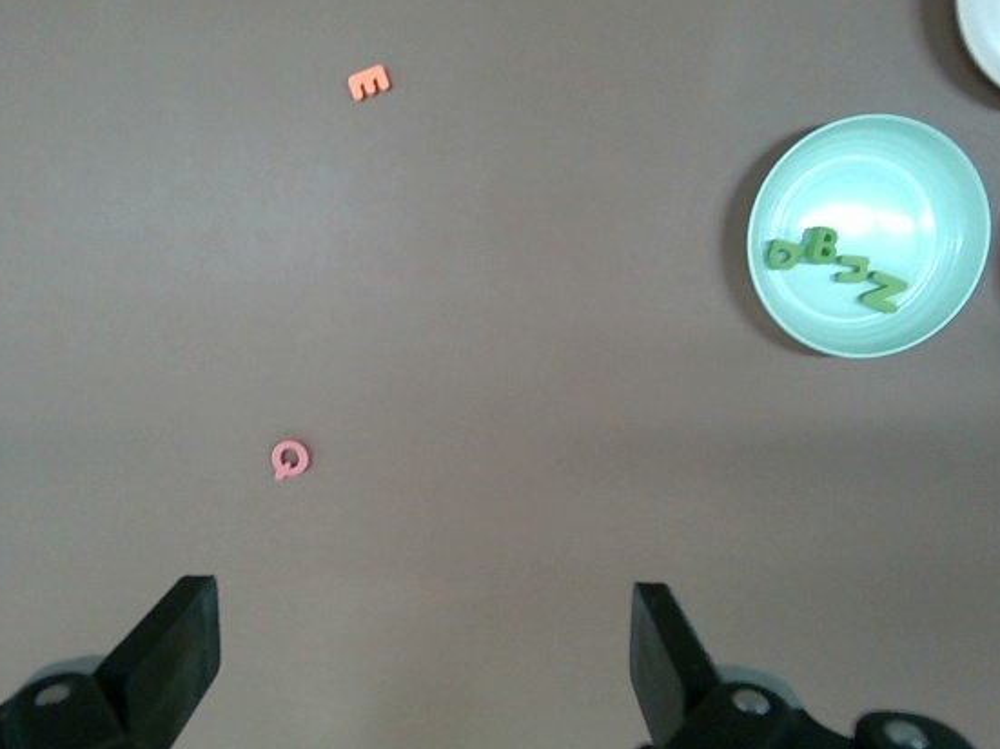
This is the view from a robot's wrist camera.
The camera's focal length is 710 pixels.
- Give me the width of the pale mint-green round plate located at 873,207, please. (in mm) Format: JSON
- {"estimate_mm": 195}
